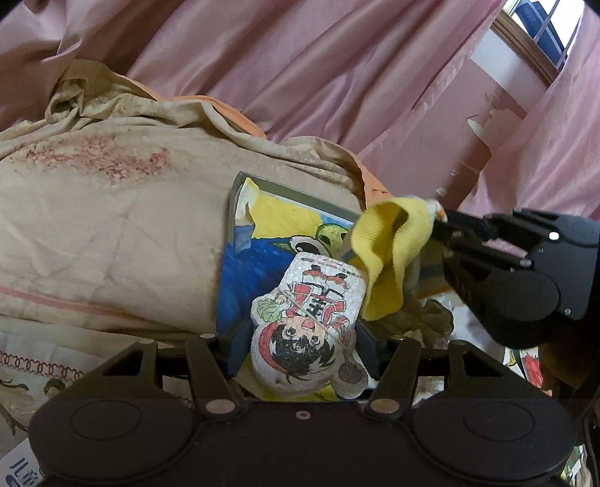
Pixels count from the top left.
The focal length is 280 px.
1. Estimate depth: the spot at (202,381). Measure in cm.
6.7 cm
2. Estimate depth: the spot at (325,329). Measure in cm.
12.6 cm
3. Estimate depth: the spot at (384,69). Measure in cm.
40.0 cm
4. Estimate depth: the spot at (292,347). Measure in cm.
12.1 cm
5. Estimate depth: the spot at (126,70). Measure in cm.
28.4 cm
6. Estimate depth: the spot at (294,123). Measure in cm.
45.4 cm
